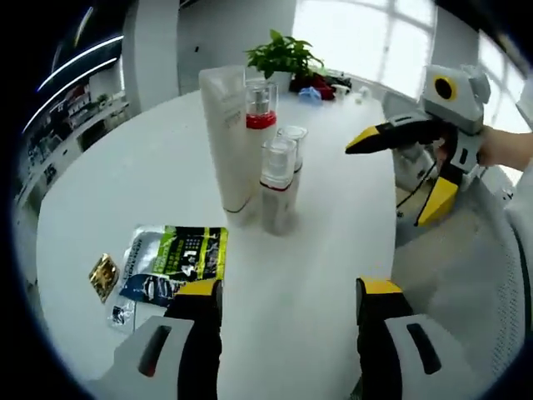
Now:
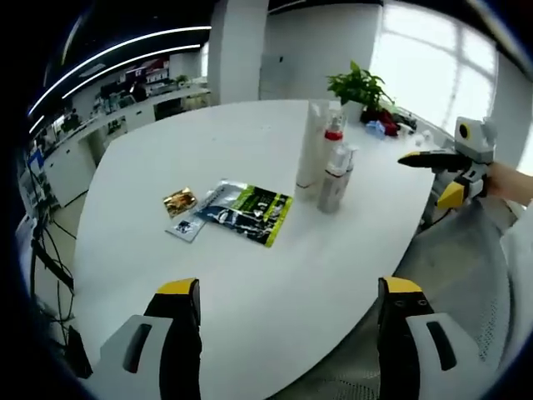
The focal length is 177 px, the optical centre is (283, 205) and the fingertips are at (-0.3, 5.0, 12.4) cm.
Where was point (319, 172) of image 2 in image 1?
[252, 182]
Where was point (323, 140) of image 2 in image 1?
[246, 132]
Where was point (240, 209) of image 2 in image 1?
[165, 271]
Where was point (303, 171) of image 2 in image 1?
[227, 190]
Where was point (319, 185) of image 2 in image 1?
[257, 199]
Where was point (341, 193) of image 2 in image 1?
[292, 203]
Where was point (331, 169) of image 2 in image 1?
[268, 181]
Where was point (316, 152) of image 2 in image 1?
[237, 156]
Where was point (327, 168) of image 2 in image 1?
[263, 180]
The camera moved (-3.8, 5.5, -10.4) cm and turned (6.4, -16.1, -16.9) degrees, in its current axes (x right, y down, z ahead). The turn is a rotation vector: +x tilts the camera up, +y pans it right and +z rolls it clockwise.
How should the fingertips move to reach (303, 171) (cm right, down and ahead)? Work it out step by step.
Match in image 1: (227, 190)
Lens distortion: small
Corrected for the turn = (227, 190) rotated by (-6.4, 16.1, 16.9) degrees = (282, 202)
Disparity in y = 202 - 171 = 31 px
Pixels from centre = 202 - 205 = -3 px
Depth = (focal length · move down - pixels from centre · move ahead) / disparity = (177 · 5.5 - (-3) · (-10.4)) / 31 = (973.5 - 31.2) / 31 = 942.3 / 31 = 30.4 cm
Right of the camera = (x - centre x) · depth / focal length = (303 - 283) · 30.4 / 177 = 3.4 cm
Down from the camera = (y - centre y) · depth / focal length = (171 - 205) · 30.4 / 177 = -5.8 cm
From the fingertips = (right, down, depth) - fingertips = (3.4, -5.8, 30.4) - (-0.3, 5.0, 12.4) = (3.7, -10.8, 18.0) cm
Would the fingertips close on that exact spot? no
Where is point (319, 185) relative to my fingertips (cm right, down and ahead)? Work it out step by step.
Match in image 1: (257, 199)
Lens distortion: small
Corrected for the turn = (257, 199) rotated by (-6.4, 16.1, 16.9) degrees = (306, 219)
Disparity in y = 219 - 185 = 34 px
Pixels from centre = 219 - 205 = 14 px
Depth = (focal length · move down - pixels from centre · move ahead) / disparity = (177 · 5.5 - 14 · (-10.4)) / 34 = (973.5 - (-145.6)) / 34 = 1119.1 / 34 = 32.9 cm
Right of the camera = (x - centre x) · depth / focal length = (319 - 283) · 32.9 / 177 = 6.7 cm
Down from the camera = (y - centre y) · depth / focal length = (185 - 205) · 32.9 / 177 = -3.7 cm
From the fingertips = (right, down, depth) - fingertips = (6.7, -3.7, 32.9) - (-0.3, 5.0, 12.4) = (7.0, -8.7, 20.5) cm
Would the fingertips close on that exact spot? no
